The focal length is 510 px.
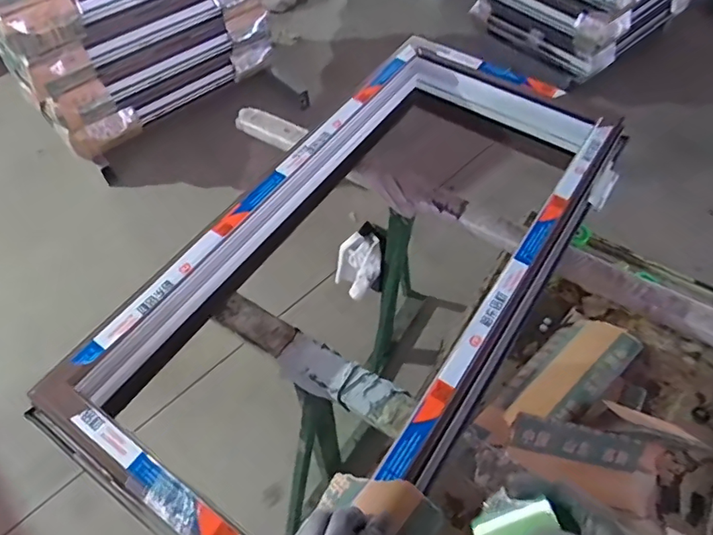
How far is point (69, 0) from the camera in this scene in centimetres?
174.5

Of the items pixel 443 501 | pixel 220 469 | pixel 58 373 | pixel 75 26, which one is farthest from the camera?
pixel 75 26

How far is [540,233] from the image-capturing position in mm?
746

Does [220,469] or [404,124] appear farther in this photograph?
[220,469]

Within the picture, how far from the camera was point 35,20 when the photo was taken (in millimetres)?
1696

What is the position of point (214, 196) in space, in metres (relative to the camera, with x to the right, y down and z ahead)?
(-0.620, -0.308, 2.211)

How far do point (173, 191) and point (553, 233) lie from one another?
1.89 m

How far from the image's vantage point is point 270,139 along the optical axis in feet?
3.70

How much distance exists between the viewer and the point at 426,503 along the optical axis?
0.58m

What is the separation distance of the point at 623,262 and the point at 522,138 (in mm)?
393

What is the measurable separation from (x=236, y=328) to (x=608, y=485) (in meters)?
0.68

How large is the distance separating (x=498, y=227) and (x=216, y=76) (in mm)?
1907

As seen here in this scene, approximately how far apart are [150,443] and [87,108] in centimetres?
129.1

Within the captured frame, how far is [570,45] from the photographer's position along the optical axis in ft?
7.13

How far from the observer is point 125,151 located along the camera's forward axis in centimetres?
217.7

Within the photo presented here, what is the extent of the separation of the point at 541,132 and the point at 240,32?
1772 mm

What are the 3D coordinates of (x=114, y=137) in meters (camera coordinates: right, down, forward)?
(-0.985, -0.530, 2.061)

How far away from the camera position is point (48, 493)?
4.501 feet

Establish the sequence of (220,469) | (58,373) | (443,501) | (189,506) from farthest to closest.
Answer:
(220,469) → (443,501) → (58,373) → (189,506)

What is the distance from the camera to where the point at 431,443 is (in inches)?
25.63

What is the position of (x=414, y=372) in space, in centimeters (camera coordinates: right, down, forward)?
(19.1, 34.5, 166.0)

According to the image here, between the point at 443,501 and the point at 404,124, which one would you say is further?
the point at 404,124
